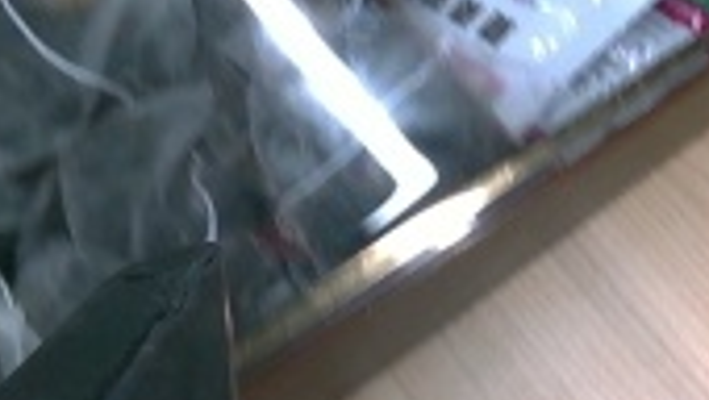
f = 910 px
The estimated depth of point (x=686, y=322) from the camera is 8.3 inches.
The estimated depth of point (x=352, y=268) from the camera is 5.5 inches.
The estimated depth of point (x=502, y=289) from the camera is 8.2 inches.
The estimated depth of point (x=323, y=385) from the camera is 6.5 inches.
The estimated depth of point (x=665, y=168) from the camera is 9.0 inches.
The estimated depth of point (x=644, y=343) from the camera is 8.1 inches.
